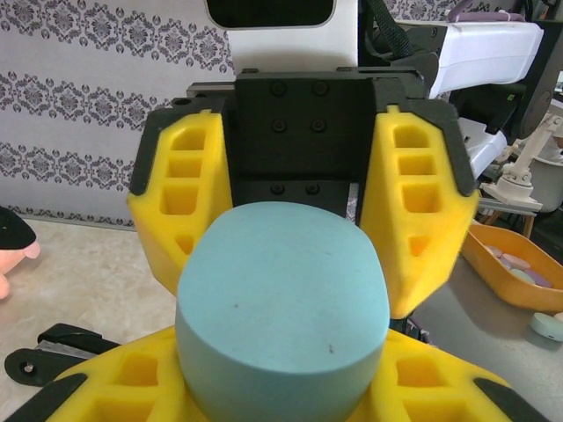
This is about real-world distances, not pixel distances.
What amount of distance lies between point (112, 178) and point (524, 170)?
136.9 centimetres

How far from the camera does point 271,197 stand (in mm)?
163

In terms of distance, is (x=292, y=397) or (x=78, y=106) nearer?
(x=292, y=397)

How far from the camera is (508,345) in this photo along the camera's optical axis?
57.2 cm

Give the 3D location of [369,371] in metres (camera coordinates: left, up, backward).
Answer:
(-0.016, -0.026, -0.057)

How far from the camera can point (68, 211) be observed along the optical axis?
0.722 meters

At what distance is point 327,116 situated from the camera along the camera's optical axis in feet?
0.461

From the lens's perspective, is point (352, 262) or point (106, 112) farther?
point (106, 112)

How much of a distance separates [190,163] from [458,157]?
0.274ft

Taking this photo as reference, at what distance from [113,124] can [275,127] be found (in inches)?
23.97

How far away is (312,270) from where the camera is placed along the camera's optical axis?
0.065 m

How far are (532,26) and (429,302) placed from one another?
0.464 metres

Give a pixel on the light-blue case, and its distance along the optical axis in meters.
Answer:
(281, 309), 0.057 meters

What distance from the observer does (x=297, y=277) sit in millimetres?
63

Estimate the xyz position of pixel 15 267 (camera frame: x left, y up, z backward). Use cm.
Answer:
(39.0, -8.1, -51.2)

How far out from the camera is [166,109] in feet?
0.414

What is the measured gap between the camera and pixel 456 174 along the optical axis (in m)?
0.102
